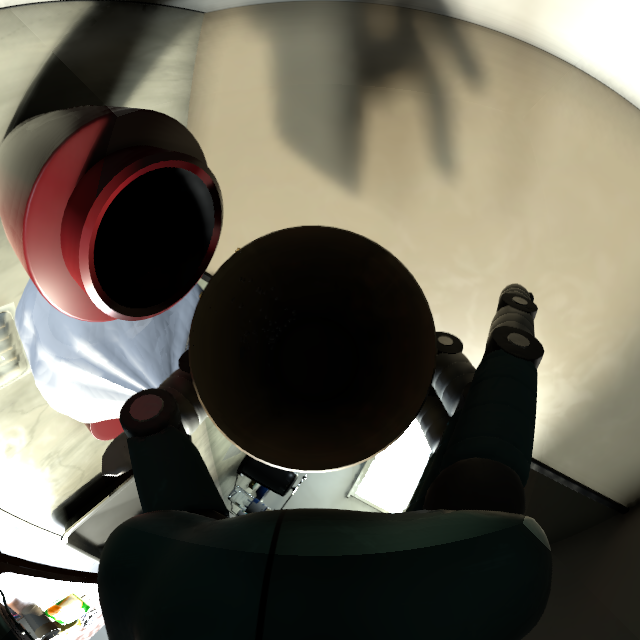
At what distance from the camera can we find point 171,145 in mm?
92

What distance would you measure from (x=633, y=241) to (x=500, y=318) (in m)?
0.158

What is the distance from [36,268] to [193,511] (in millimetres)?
91

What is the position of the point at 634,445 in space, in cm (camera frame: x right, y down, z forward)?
(31.7, 12.6, 16.2)

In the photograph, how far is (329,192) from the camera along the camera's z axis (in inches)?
8.74

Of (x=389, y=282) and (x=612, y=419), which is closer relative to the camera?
(x=389, y=282)

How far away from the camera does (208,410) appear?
0.296ft

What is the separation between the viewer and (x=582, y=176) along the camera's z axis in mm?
121

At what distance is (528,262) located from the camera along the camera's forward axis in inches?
6.67

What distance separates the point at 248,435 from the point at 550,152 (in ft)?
0.729

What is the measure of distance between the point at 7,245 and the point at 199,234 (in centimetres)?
21.2

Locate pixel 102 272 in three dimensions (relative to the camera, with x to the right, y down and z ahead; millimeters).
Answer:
(-118, -26, 132)

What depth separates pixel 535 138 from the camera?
0.418 ft

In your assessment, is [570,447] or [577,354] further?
[570,447]

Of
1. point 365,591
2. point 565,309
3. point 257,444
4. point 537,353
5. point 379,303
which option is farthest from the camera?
point 565,309

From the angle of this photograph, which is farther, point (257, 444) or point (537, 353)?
point (257, 444)

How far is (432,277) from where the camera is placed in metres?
0.215

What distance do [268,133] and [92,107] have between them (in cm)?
16.7

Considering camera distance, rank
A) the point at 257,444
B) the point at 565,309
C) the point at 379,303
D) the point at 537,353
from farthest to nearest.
the point at 565,309, the point at 379,303, the point at 257,444, the point at 537,353

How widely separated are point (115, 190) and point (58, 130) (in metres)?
0.047

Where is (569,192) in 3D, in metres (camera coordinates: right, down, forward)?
(0.158, -0.081, 0.132)

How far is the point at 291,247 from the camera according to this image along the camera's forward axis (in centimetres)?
10.9

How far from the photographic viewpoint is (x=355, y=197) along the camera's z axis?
0.214m
